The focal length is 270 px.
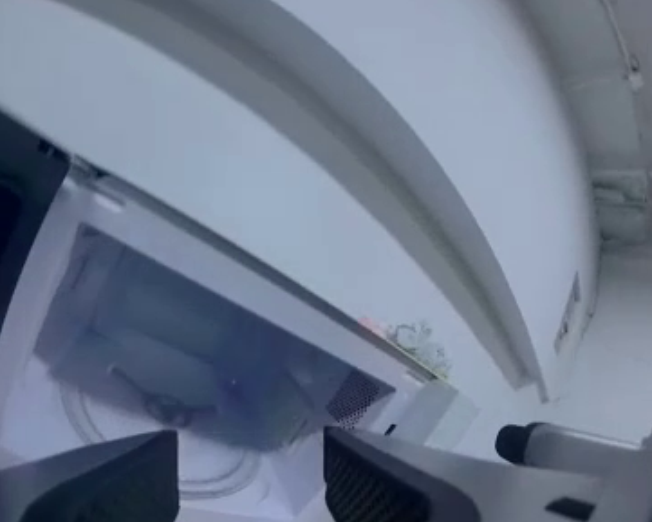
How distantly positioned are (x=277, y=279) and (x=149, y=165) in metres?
0.521

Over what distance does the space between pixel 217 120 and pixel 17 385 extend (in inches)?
24.87

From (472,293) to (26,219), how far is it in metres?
1.316

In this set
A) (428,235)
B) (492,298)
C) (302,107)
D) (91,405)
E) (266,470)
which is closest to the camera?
(91,405)

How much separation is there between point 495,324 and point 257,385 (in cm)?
134.8

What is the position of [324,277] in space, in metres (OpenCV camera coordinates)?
(-0.004, 0.043, 0.741)

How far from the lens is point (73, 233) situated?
10.3 centimetres

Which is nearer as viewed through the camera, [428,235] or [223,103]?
[223,103]

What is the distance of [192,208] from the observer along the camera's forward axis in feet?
1.801

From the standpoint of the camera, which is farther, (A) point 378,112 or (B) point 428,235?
(B) point 428,235

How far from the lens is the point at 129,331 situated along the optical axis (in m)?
0.333

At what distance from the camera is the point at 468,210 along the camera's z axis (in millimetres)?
812

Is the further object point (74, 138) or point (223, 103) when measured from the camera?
point (223, 103)

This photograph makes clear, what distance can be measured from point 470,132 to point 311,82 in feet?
1.616

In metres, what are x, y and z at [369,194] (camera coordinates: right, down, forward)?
(0.126, -0.191, 0.804)

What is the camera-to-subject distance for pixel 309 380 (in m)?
0.317

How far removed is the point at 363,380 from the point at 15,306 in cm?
29.5

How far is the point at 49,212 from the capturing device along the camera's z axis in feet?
0.299

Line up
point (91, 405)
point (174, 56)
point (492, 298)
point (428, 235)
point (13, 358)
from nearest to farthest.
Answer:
point (13, 358)
point (91, 405)
point (174, 56)
point (428, 235)
point (492, 298)

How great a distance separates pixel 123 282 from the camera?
1.054ft

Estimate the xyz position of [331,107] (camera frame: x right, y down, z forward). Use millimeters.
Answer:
(29, -411, 712)

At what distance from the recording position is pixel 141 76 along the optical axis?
46.6cm

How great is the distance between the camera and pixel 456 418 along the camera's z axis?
9.90 inches
